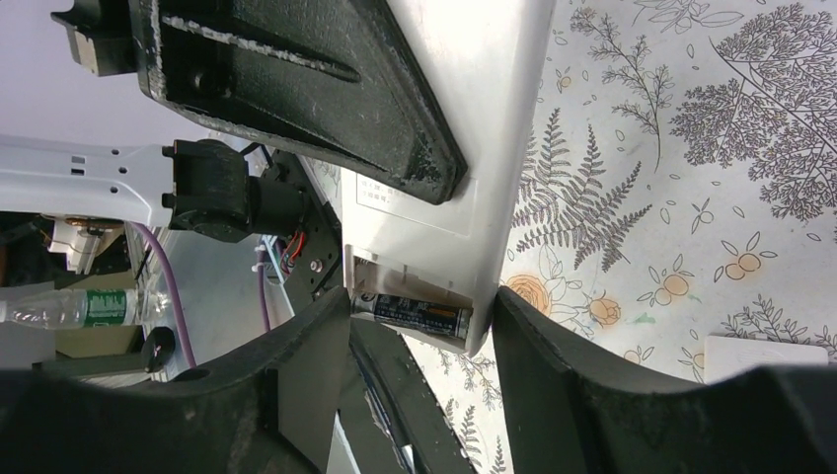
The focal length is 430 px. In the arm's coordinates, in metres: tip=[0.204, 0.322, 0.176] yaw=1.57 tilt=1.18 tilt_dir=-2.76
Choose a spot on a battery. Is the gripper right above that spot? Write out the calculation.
Battery: at (434, 318)
Going straight down, the gripper lands at: (420, 294)
Error right in the picture ~ 0.011 m
Error up in the picture ~ -0.008 m
Picture right, in the arm's axes = (cos(yaw), sin(yaw)) = (cos(1.57), sin(1.57)) = (0.001, 1.000)
Picture up, in the arm's axes = (-sin(yaw), cos(yaw)) = (-1.000, 0.001)
Move = error right * picture right + error up * picture up = 0.011 * (0.001, 1.000) + (-0.008) * (-1.000, 0.001) = (0.008, 0.011) m
New position = tip + move = (0.204, 0.322) + (0.008, 0.011) = (0.212, 0.333) m
Distance to move = sqrt(0.008**2 + 0.011**2) = 0.014 m
Lined up (within 0.02 m)? 0.014 < 0.02, so yes
